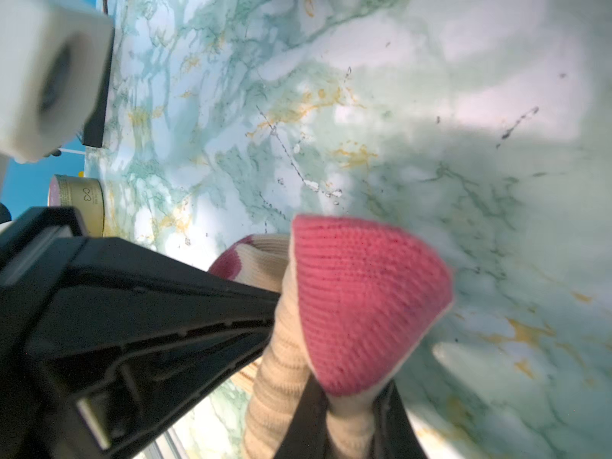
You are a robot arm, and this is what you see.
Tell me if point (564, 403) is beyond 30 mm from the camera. yes
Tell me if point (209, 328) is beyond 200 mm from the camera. no
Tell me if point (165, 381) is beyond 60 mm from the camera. yes
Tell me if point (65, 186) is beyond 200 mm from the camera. yes
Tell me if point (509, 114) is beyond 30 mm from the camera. yes
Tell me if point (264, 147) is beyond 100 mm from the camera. yes
